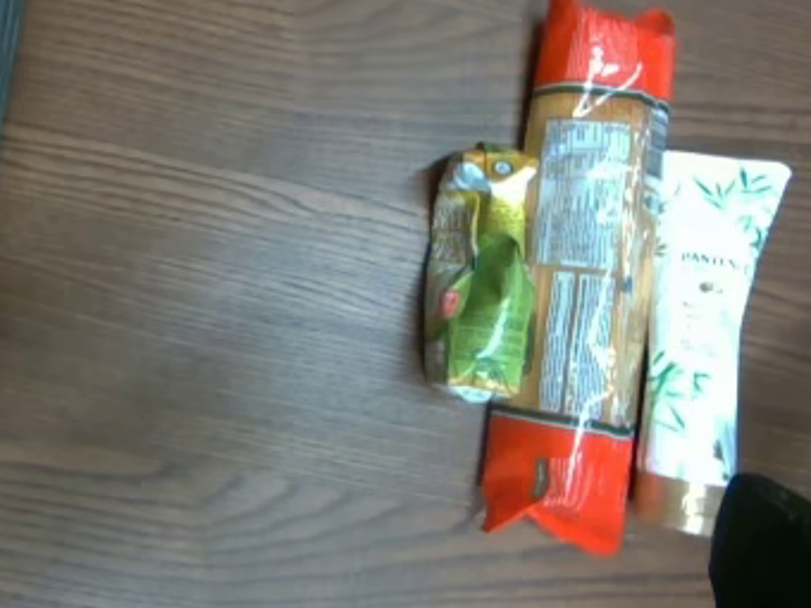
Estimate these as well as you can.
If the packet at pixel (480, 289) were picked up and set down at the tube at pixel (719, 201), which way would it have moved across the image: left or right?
right
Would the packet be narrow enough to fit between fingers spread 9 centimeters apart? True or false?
True
